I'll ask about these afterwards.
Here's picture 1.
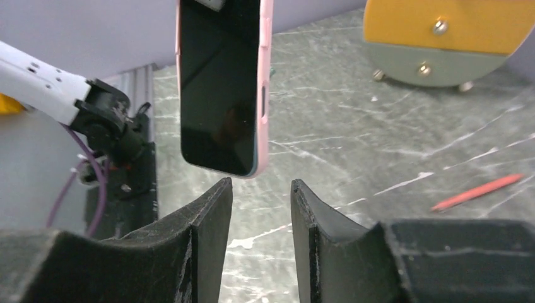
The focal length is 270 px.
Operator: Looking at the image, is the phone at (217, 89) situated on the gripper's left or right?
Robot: left
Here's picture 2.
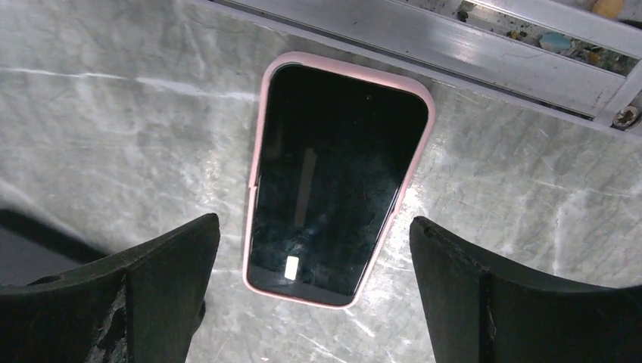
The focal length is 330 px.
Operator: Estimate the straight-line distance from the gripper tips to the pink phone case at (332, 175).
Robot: 2.9 centimeters
